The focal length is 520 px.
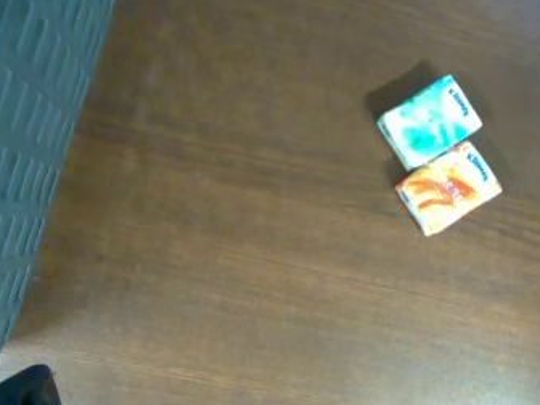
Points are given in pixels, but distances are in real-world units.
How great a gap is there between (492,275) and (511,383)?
9.9 centimetres

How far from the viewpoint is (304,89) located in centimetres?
46.6

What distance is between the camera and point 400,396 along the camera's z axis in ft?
1.467

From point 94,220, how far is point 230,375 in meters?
0.173

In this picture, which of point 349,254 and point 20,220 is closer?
point 20,220

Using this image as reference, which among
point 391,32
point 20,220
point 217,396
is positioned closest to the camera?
point 20,220

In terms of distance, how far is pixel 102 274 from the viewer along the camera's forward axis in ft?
1.470

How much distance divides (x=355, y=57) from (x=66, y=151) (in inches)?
10.32

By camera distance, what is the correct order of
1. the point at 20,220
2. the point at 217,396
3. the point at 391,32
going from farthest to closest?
the point at 391,32 > the point at 217,396 > the point at 20,220

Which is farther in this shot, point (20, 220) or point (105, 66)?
point (105, 66)

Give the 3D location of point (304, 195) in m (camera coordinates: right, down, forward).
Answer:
(0.031, -0.006, 0.459)

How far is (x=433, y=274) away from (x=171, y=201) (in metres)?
0.239

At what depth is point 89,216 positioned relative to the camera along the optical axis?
452 millimetres

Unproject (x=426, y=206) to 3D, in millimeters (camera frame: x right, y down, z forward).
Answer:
(135, 3, 438)

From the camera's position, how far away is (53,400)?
3.90 inches

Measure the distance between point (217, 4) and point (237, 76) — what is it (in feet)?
0.221

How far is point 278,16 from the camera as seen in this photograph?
47.1 centimetres

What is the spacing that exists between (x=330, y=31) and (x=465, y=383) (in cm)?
34.0

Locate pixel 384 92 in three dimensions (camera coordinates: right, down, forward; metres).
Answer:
(0.105, -0.100, 0.469)

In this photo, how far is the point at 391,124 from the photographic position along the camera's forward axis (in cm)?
44.5

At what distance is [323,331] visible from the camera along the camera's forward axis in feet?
1.475

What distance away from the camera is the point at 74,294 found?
1.464ft
